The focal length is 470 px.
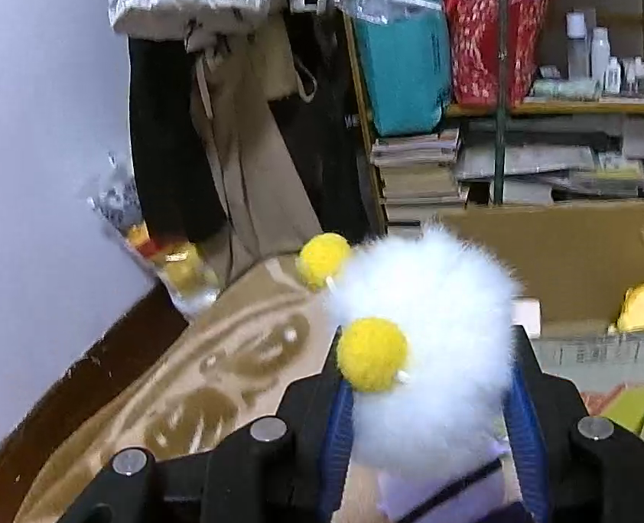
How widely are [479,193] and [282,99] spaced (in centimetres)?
51.1

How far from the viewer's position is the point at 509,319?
103mm

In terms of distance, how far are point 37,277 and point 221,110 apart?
0.588 meters

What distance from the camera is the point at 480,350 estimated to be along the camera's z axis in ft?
0.320

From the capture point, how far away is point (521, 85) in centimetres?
85.7

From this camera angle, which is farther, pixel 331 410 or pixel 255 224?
pixel 255 224

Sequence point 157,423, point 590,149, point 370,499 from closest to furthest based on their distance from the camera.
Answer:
point 370,499
point 157,423
point 590,149

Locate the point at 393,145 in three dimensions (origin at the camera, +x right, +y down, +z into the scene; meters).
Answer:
(0.152, -0.252, 1.000)

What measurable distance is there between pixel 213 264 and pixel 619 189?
3.164 feet

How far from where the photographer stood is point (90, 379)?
1108mm

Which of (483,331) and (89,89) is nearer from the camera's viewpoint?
(483,331)

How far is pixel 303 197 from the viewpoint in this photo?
108.8 centimetres

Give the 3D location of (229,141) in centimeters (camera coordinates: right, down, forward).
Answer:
(-21.3, -26.2, 102.3)

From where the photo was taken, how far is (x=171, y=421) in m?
0.370

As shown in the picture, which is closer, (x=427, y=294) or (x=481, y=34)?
(x=427, y=294)

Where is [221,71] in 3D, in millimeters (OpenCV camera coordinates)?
(-226, -388, 925)

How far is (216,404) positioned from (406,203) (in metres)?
0.797

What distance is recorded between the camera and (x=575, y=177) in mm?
916

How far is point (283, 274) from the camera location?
0.567 metres

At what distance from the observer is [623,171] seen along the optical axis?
0.871 m

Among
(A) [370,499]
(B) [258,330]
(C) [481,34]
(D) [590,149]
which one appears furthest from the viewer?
(D) [590,149]

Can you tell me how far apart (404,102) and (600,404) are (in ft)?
2.676

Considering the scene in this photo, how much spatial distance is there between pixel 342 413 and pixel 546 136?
1030mm
